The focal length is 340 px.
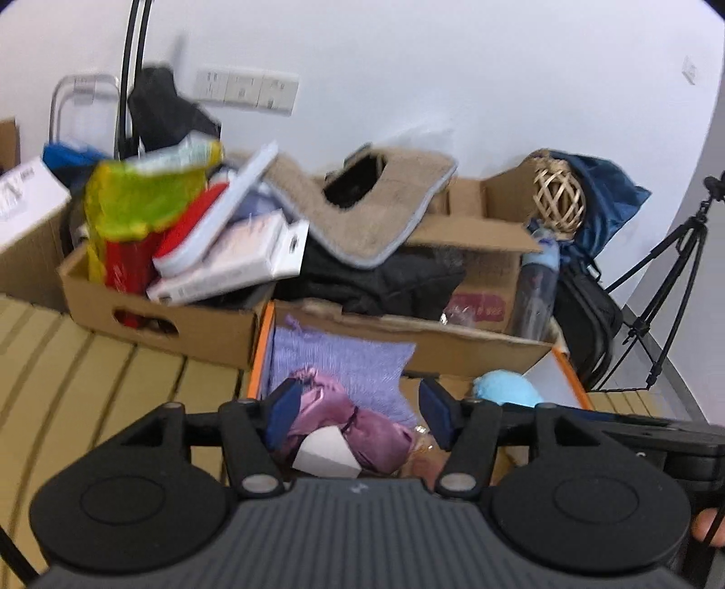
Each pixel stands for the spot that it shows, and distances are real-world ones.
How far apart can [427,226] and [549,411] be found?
400mm

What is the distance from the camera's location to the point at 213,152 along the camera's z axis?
361 millimetres

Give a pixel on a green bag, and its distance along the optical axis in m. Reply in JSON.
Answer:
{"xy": [136, 199], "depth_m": 0.231}

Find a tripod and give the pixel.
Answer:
(670, 281)

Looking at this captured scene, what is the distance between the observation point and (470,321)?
0.499m

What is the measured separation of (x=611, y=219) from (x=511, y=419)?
0.824 meters

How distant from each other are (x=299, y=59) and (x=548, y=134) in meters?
0.665

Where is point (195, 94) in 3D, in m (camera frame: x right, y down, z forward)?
(-0.402, -0.509, 0.644)

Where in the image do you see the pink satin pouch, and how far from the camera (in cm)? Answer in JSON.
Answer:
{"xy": [353, 421], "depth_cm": 25.2}

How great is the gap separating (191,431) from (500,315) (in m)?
0.521

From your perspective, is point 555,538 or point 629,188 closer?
point 555,538

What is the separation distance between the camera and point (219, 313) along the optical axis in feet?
0.891

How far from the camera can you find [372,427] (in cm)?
24.8

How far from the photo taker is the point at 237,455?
70 millimetres

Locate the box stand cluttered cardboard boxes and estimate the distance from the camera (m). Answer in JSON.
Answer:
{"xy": [158, 312], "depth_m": 0.266}

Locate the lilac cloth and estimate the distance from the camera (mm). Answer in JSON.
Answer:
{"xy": [340, 362], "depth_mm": 300}

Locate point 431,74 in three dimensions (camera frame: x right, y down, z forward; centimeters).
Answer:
(16.7, -53.6, 65.4)

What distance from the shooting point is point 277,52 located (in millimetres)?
608

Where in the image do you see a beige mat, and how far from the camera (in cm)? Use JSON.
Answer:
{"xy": [362, 213], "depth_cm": 43.6}

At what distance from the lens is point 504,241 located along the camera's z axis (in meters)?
0.431

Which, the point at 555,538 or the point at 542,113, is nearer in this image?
the point at 555,538

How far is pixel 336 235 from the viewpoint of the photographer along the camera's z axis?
0.386m

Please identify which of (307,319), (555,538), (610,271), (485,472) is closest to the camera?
(555,538)
